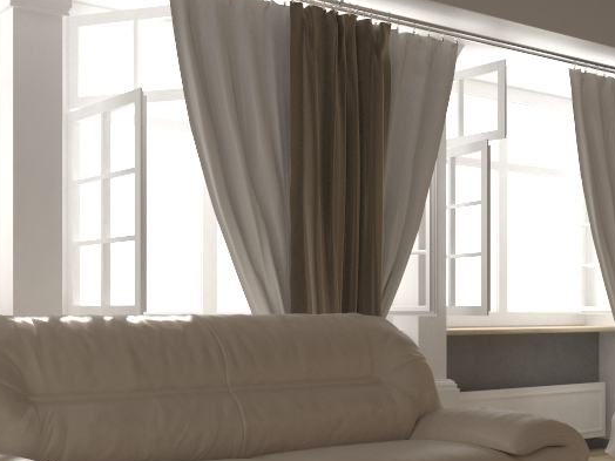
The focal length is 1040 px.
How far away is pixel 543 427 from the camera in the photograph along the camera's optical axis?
10.9ft

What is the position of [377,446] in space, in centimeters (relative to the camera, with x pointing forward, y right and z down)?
(323, 22, 68)

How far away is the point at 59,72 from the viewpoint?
4.25 metres

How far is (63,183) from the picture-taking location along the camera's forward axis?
4.73m

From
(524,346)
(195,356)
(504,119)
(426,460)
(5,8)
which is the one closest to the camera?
(426,460)

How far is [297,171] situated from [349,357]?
1.05 meters

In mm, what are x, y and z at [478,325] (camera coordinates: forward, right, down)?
(6237, 1034, 575)

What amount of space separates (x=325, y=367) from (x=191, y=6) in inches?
63.4

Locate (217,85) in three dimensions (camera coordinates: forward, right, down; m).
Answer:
(4.26, -0.36, -0.58)

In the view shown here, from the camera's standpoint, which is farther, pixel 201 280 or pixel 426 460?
pixel 201 280

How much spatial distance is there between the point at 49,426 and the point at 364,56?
2420 mm

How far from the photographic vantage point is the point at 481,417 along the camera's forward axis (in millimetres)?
3462

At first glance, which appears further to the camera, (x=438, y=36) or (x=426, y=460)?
(x=438, y=36)

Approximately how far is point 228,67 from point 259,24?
27 cm

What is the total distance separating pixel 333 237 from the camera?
14.5ft

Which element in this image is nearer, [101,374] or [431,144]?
[101,374]

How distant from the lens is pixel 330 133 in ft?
14.7

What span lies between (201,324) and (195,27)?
1.40 meters

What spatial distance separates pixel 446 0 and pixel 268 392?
89.6 inches

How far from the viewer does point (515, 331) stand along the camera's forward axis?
19.4ft

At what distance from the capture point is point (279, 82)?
4440mm

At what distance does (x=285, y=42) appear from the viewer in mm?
4477

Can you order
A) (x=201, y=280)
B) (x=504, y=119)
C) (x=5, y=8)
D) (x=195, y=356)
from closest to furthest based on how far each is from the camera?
(x=195, y=356)
(x=5, y=8)
(x=201, y=280)
(x=504, y=119)
